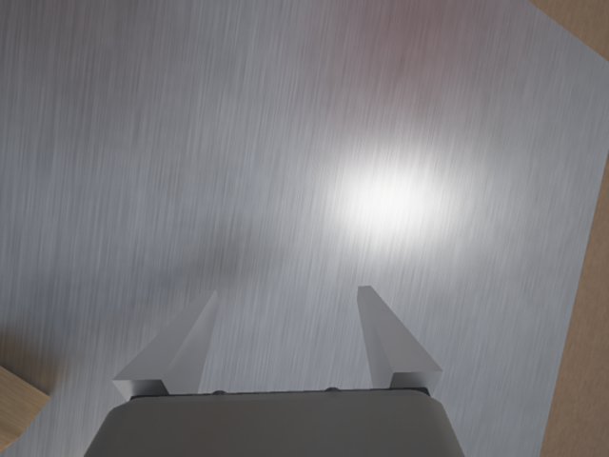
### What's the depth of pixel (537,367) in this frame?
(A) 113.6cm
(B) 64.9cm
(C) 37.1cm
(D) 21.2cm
(C)

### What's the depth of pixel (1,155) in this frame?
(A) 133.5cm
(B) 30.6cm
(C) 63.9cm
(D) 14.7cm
(D)

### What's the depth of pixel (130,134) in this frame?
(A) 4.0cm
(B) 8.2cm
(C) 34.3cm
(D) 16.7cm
(D)

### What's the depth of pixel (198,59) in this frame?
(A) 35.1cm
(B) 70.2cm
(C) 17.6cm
(C)

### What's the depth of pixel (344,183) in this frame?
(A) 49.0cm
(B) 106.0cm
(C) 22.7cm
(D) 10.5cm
(C)

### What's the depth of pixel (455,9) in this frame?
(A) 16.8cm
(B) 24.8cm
(B)

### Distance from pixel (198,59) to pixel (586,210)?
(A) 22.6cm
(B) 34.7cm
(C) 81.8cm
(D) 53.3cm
(D)

